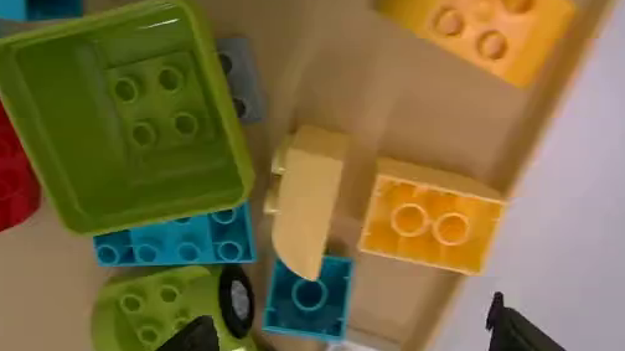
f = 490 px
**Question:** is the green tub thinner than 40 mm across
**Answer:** No.

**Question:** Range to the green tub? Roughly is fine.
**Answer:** 166 mm.

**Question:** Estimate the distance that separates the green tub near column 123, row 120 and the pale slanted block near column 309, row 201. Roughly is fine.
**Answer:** 70 mm.

